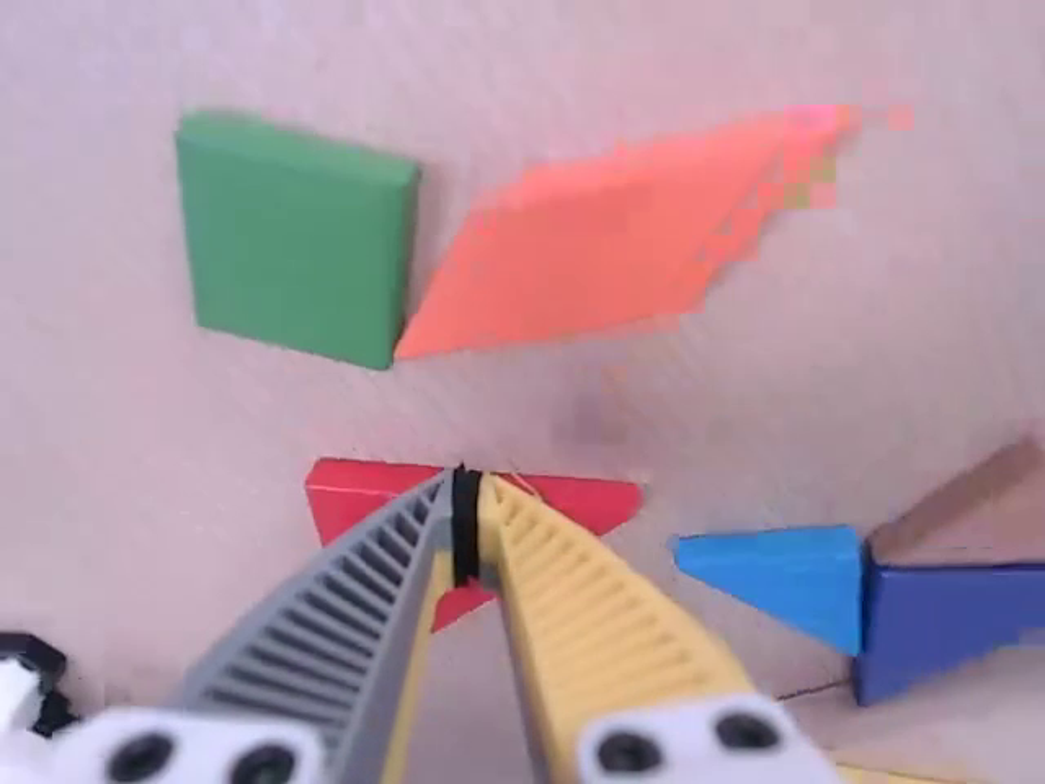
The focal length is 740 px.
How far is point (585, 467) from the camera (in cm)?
13.9
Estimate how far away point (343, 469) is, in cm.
15.1
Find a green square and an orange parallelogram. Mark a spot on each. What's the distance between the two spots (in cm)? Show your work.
Green square: at (296, 237), depth ≈ 11.1 cm
Orange parallelogram: at (604, 231), depth ≈ 11.0 cm
Gap in the image plane ≈ 4.6 cm
Depth gap = 11.1 − 11.0 = 0.1 cm
Straight-line distance = √(gap in the image plane² + depth gap²) = √(4.6² + 0.1²) = 4.6 cm
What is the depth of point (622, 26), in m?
0.092
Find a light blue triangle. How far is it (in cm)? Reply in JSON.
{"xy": [776, 577], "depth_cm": 14.2}
